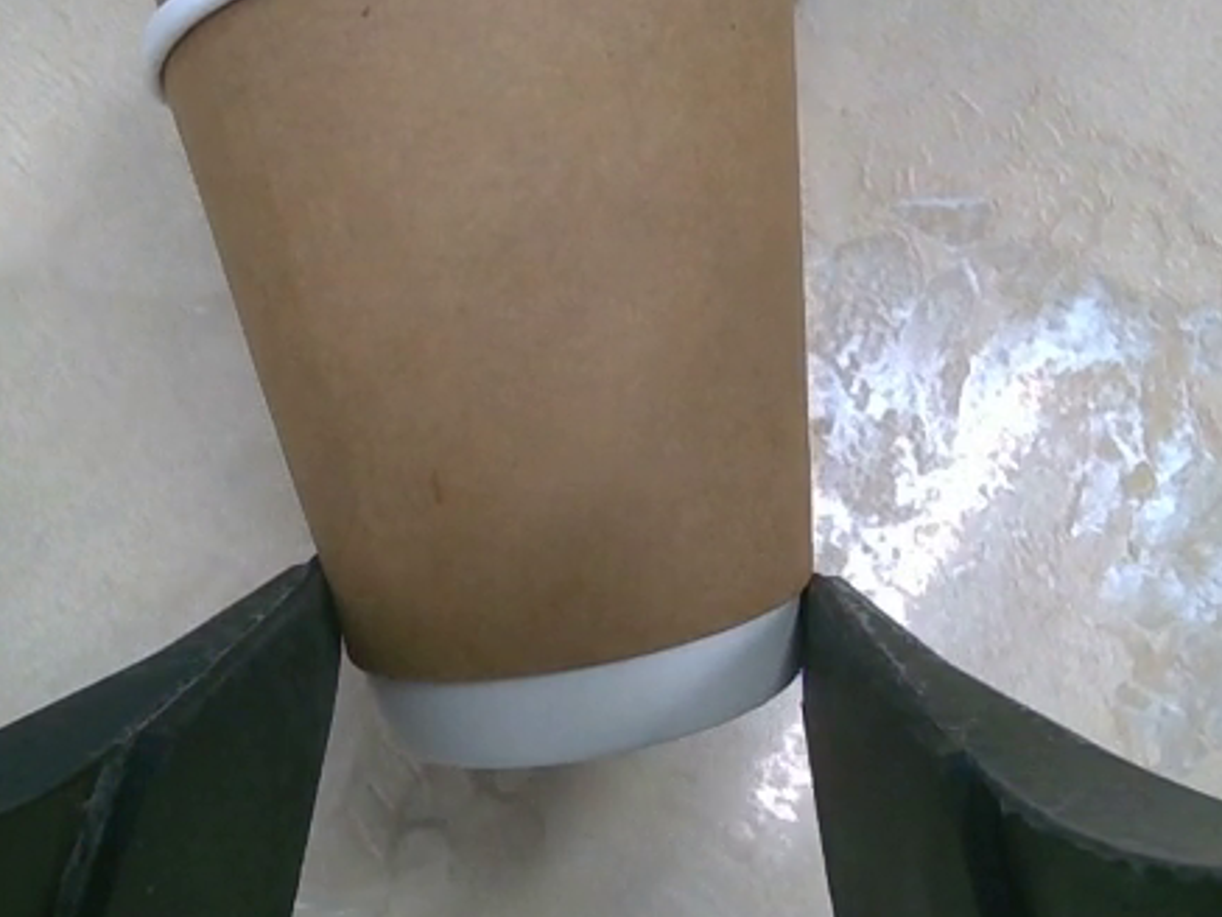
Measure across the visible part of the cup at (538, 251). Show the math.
Actual size: about 6.8 cm
Opposite edges: (228, 275), (797, 232)
Size in the image = sqrt((797 - 228)^2 + (275 - 232)^2) = 571 px
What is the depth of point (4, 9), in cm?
20.1
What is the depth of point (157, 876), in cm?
8.8
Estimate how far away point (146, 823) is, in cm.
8.6
